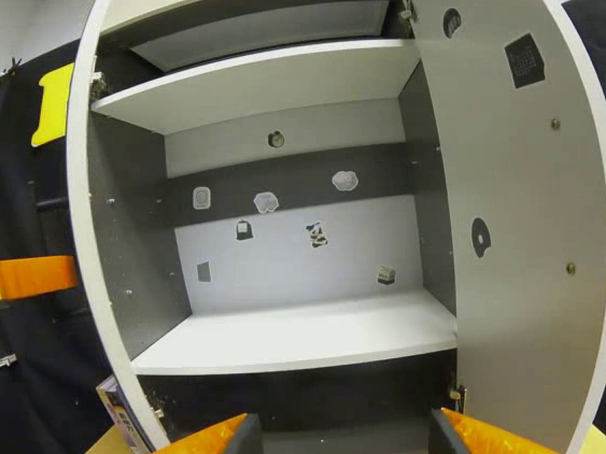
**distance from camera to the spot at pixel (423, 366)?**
It's 0.623 metres away.

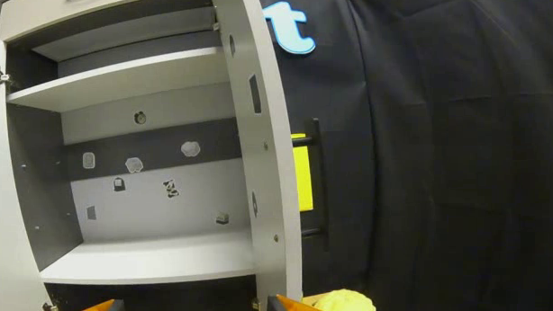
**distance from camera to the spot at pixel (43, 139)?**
It's 0.543 metres away.

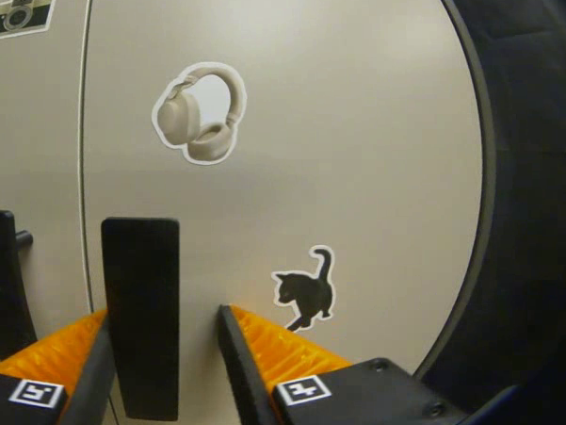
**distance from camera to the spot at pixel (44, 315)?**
It's 0.124 metres away.

